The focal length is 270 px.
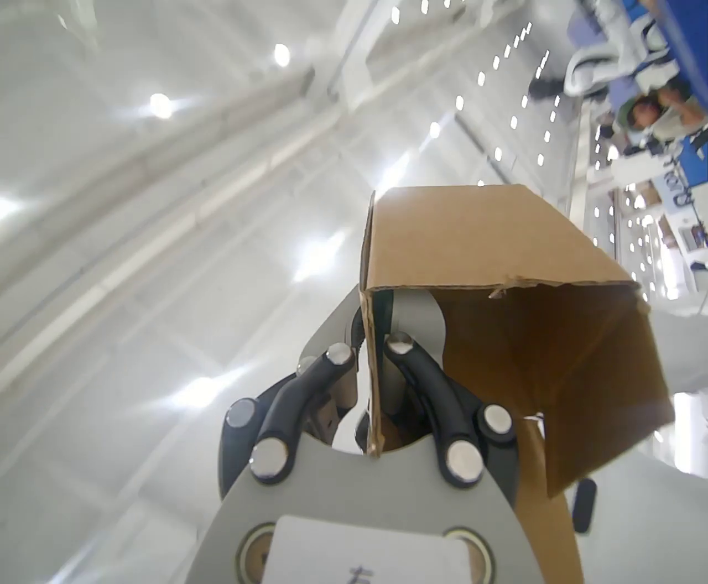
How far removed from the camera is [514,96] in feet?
17.19

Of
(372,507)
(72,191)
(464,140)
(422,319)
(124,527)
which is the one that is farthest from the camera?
(464,140)

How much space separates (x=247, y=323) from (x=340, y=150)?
2951mm

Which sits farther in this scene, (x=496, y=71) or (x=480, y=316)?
(x=496, y=71)

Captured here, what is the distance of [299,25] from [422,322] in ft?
16.04

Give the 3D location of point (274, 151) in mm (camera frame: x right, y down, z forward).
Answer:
(-1080, -1689, 3465)

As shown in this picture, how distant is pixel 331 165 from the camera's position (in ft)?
13.38

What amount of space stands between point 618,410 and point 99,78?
12.456ft

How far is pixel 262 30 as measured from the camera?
3204 millimetres

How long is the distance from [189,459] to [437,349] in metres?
4.42

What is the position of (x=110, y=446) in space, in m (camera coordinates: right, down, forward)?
(-2.820, 1.907, 2.771)

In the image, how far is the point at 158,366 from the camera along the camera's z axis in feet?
10.11

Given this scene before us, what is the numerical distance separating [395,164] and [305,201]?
1.68 m

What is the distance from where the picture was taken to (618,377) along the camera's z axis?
3.48 inches

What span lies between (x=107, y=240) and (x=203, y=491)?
10.643 feet

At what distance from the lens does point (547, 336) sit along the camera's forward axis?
13.4 centimetres

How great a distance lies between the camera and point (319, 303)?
3975 mm

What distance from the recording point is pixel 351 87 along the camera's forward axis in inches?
147.46

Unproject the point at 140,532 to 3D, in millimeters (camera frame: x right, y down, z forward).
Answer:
(-2600, 3040, 2803)

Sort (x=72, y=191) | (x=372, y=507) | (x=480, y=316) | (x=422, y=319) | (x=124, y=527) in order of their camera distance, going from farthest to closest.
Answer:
(x=124, y=527) > (x=72, y=191) > (x=480, y=316) > (x=422, y=319) > (x=372, y=507)

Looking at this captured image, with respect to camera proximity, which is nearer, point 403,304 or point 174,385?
point 403,304

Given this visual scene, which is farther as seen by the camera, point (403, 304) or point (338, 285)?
point (338, 285)

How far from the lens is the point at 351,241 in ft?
13.72
